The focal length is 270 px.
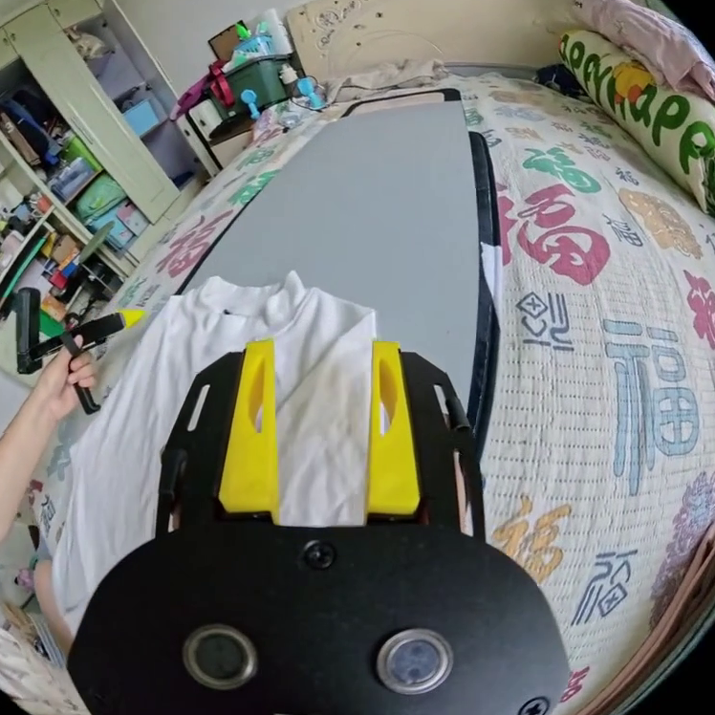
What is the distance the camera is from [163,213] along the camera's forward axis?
6.393ft

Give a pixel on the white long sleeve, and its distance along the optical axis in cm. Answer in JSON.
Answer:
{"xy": [140, 425], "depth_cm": 30.3}

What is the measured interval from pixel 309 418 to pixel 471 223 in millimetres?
323

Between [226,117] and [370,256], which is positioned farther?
[226,117]

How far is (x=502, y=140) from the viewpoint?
455 mm

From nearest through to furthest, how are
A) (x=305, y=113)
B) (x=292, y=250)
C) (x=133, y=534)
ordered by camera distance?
(x=133, y=534), (x=292, y=250), (x=305, y=113)

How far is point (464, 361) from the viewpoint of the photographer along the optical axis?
0.800 ft

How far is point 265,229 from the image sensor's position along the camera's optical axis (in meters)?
0.462

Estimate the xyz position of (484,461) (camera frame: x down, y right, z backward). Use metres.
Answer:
(0.086, 0.108, -0.206)

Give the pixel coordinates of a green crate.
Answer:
(252, 82)

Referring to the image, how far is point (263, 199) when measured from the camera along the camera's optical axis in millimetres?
549

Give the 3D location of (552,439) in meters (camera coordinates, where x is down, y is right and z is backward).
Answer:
(0.073, 0.177, -0.203)

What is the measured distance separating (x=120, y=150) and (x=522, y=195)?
288.1cm

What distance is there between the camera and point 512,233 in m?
0.313

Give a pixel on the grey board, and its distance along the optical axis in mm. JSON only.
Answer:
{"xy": [382, 198], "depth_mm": 406}

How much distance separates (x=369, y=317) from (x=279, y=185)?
1.697 ft

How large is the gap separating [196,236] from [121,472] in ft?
1.983

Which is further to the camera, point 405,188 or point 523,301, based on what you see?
point 405,188

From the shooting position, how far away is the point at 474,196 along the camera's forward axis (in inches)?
13.89

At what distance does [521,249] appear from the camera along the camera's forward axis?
0.982 ft
